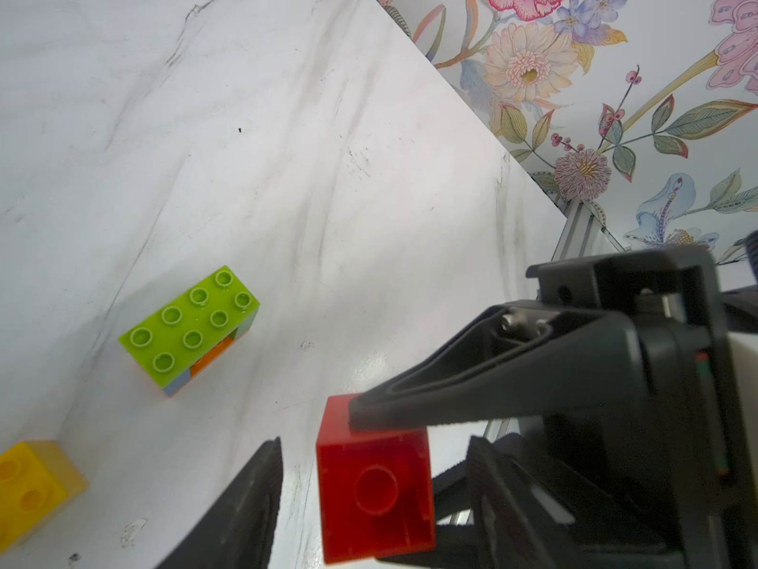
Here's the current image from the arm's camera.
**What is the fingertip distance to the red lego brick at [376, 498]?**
1.2 centimetres

